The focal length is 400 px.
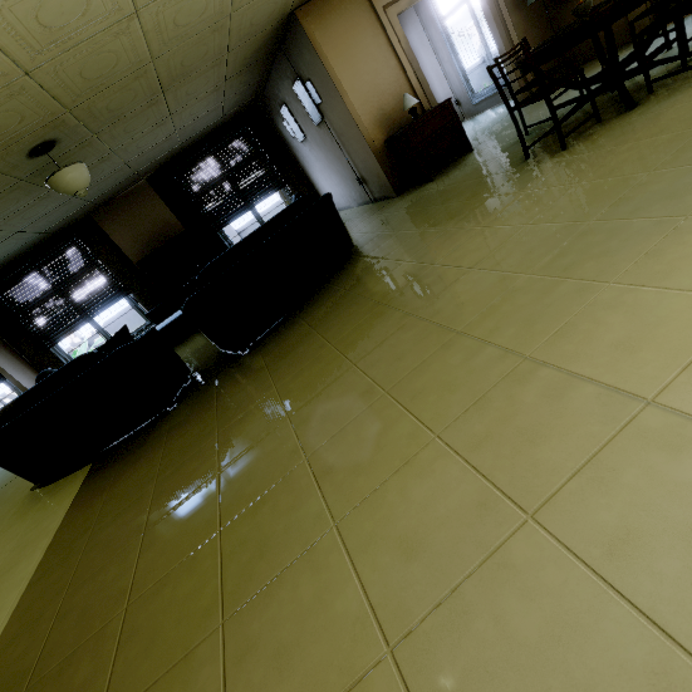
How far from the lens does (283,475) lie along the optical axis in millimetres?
1964

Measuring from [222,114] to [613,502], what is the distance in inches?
357

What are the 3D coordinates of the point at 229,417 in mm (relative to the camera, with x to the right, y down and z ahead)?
(-834, 515, 2972)

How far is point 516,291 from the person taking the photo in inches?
79.9

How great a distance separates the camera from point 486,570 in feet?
3.43

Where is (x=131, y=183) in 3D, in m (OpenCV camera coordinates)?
(-4.38, -3.34, 8.44)

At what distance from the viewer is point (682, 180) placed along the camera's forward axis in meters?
1.94

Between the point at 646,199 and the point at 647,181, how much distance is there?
23cm

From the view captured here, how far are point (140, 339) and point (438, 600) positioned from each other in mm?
3732

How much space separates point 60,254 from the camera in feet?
28.1

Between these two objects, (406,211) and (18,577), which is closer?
(18,577)

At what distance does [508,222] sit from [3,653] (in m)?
3.87

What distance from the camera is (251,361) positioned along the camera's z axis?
12.4 feet

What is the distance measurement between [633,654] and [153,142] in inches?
323

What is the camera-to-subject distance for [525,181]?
3340 mm

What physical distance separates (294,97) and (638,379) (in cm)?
772

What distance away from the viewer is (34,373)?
8.85m

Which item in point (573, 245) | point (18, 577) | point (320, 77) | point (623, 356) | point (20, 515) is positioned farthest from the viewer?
point (320, 77)

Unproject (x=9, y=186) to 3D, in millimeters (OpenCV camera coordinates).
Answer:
(-3997, -1910, 4979)

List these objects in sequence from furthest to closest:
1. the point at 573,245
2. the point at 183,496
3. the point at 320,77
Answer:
the point at 320,77 > the point at 183,496 > the point at 573,245

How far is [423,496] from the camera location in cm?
136

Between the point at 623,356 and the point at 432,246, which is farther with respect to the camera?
the point at 432,246

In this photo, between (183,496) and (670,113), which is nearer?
(183,496)
